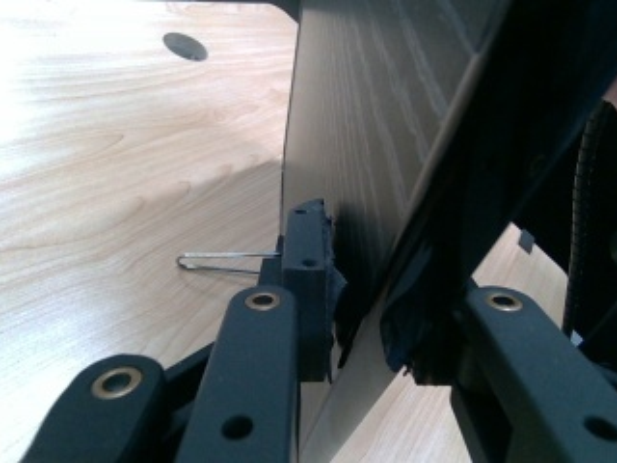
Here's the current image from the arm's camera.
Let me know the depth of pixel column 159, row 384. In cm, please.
It's roughly 6.1 cm from the lens.
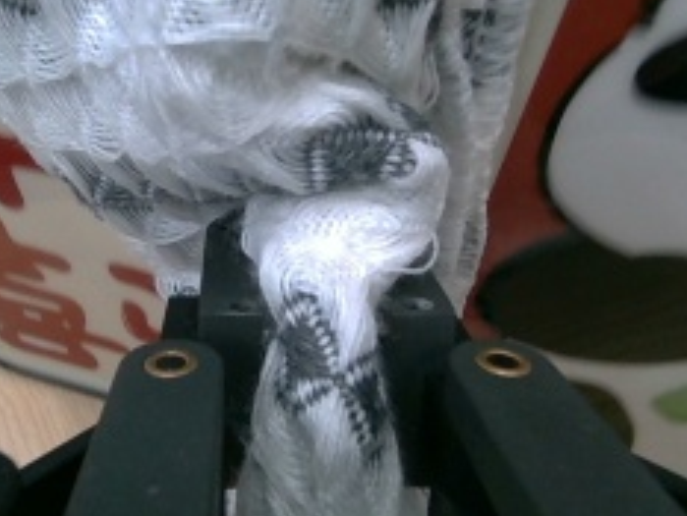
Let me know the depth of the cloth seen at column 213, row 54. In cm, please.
It's roughly 6.9 cm from the lens.
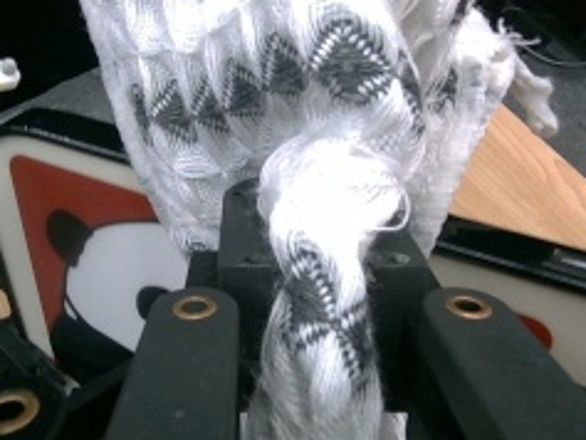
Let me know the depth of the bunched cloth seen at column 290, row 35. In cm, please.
It's roughly 7.0 cm from the lens.
